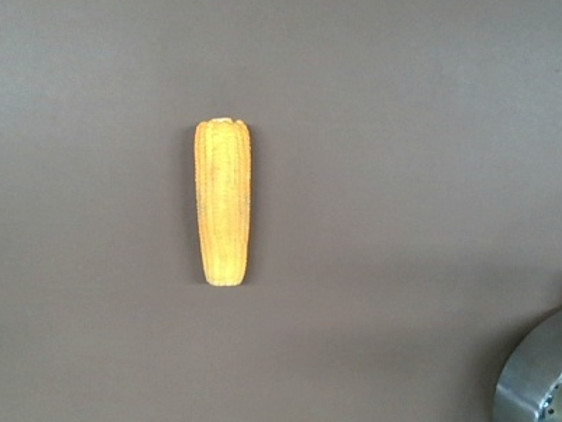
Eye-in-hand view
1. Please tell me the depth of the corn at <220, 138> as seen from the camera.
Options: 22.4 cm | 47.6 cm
47.6 cm
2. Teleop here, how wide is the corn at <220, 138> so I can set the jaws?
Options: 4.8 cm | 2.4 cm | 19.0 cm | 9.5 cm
4.8 cm
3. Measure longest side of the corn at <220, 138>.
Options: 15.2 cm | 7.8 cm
15.2 cm
